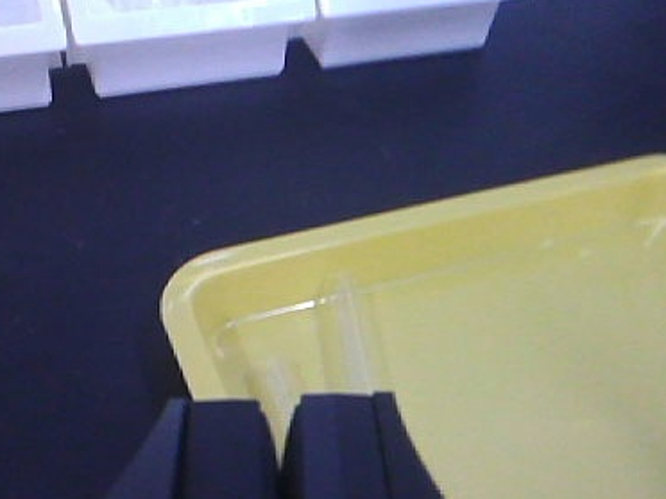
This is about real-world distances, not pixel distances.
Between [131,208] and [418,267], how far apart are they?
6.48 inches

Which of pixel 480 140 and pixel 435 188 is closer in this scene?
pixel 435 188

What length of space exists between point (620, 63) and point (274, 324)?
0.374m

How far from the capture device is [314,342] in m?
0.431

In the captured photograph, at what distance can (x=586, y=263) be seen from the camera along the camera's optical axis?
0.494 meters

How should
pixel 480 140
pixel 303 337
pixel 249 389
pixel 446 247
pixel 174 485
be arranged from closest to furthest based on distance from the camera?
pixel 174 485 < pixel 249 389 < pixel 303 337 < pixel 446 247 < pixel 480 140

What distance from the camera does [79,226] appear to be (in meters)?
0.480

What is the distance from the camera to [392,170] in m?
0.544

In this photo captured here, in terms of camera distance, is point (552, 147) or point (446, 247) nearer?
point (446, 247)

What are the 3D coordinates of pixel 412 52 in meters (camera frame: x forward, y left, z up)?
(0.642, -0.057, 0.142)

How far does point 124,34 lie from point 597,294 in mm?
309

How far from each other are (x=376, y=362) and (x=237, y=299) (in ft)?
0.241

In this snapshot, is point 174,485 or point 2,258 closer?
point 174,485

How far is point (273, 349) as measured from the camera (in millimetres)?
424

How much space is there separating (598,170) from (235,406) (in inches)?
16.94

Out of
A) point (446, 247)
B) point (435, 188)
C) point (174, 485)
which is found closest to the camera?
point (174, 485)

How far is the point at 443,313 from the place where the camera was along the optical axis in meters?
0.455

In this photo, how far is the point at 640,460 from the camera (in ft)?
1.323

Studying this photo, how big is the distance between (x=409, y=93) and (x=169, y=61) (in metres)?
0.165

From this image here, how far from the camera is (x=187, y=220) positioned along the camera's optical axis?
0.493 metres

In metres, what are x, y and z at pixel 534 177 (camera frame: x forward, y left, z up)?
(0.551, -0.123, 0.044)

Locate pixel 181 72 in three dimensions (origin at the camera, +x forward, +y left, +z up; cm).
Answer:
(57.9, 10.0, 11.8)

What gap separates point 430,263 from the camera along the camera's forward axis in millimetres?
471
